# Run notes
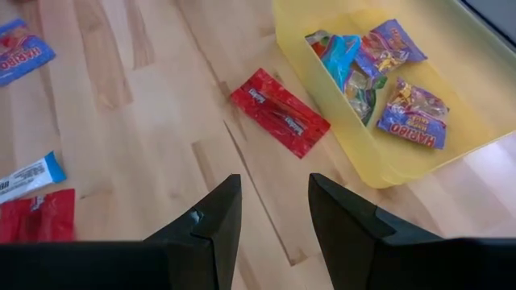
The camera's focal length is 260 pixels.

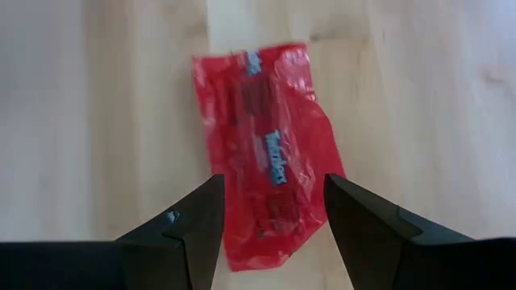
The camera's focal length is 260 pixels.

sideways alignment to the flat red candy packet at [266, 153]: left: 0.6 cm
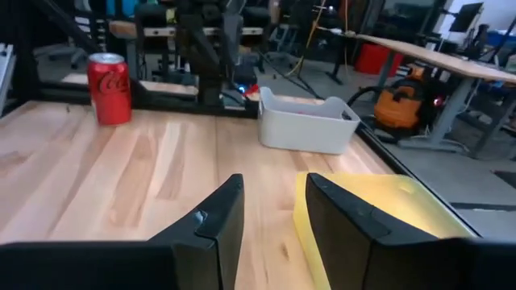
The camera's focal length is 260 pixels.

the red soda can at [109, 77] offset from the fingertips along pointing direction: 35.4 cm
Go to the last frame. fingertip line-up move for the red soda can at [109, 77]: left: 25.9 cm and up: 0.7 cm
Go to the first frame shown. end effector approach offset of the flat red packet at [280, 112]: 19.4 cm
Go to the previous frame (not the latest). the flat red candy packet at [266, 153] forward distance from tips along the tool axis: 2.3 cm
